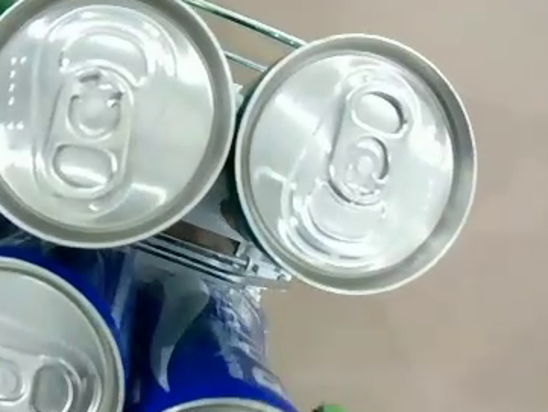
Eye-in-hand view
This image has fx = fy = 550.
Looking through the camera, the spot at pixel (126, 228) is about 10.0 centimetres away.
The nearer to the camera, of the spot at pixel (322, 199) and the spot at pixel (237, 289), is the spot at pixel (322, 199).
From the lens, the spot at pixel (378, 253) is about 11.1 centimetres away.
The 3D distance between the spot at pixel (378, 253) and the spot at pixel (237, 289) comes to 13.7 centimetres.
distance from the spot at pixel (3, 292) to the spot at pixel (322, 199) is roughly 6.5 centimetres
The distance from the camera to the spot at pixel (316, 108) is 10.6 centimetres.
